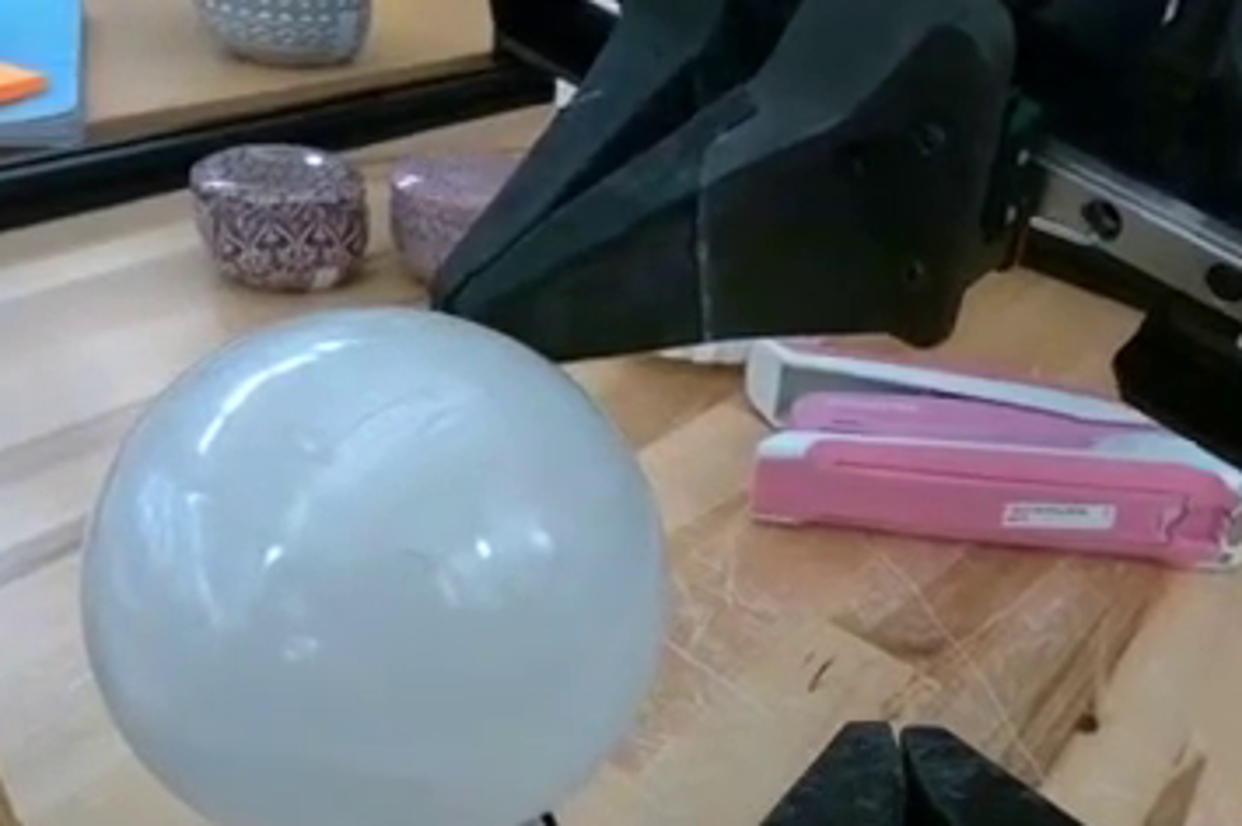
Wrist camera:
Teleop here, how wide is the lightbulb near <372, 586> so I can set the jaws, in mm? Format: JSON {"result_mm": 55}
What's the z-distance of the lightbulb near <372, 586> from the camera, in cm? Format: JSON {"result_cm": 10.1}
